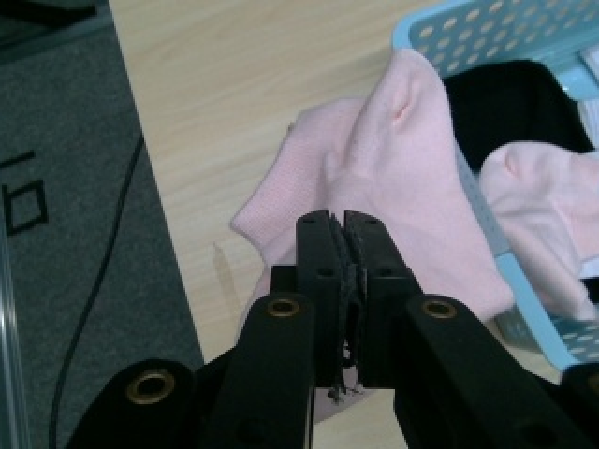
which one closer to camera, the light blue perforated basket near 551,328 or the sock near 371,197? the sock
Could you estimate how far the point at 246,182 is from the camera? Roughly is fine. 31 cm
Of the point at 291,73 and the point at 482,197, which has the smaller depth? the point at 482,197
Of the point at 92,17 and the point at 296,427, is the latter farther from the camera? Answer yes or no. no
